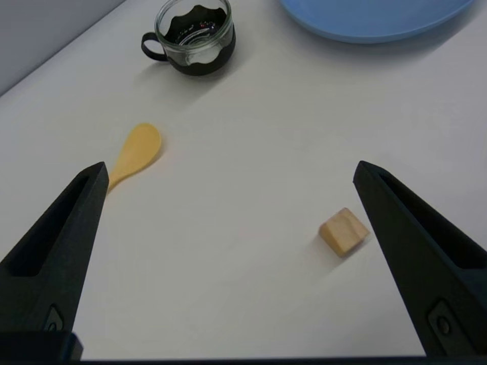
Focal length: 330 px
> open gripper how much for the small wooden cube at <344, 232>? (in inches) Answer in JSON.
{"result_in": 1.1}
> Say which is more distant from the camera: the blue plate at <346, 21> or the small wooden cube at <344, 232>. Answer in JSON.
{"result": "blue plate"}
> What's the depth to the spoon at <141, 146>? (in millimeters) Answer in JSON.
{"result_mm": 327}
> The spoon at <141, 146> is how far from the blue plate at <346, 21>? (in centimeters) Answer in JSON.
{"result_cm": 23.9}
